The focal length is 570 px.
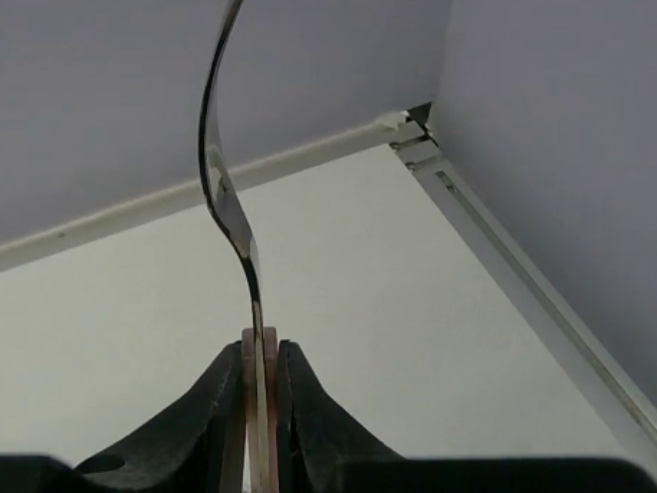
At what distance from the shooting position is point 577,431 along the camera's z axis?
1.180 ft

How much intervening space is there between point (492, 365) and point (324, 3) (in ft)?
0.95

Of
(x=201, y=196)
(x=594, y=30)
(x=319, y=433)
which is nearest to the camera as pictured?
(x=319, y=433)

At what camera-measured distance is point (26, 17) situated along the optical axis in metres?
0.35

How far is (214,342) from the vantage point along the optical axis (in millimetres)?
393

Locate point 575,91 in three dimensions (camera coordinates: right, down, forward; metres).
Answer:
(0.164, -0.103, 0.399)

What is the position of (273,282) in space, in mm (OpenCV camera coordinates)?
(-42, 27, 426)

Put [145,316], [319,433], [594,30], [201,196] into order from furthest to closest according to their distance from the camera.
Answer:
[201,196] → [145,316] → [594,30] → [319,433]

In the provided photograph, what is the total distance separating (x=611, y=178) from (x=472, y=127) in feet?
0.50

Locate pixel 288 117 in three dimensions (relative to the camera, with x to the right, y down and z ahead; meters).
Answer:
(-0.036, -0.112, 0.501)

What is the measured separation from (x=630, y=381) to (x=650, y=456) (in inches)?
2.14

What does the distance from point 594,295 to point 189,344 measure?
0.982 feet

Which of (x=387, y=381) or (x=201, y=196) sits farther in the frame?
(x=201, y=196)

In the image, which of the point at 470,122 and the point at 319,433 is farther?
the point at 470,122

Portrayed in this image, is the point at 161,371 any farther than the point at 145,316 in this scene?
No

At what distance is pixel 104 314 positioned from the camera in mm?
405

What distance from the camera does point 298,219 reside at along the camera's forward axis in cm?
46.5

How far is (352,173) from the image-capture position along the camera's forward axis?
1.637 feet

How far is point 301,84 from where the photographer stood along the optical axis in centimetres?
48.2

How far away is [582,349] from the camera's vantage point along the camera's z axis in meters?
0.42

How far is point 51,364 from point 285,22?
0.991ft

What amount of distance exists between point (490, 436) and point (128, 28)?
357 millimetres

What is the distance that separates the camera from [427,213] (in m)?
0.47
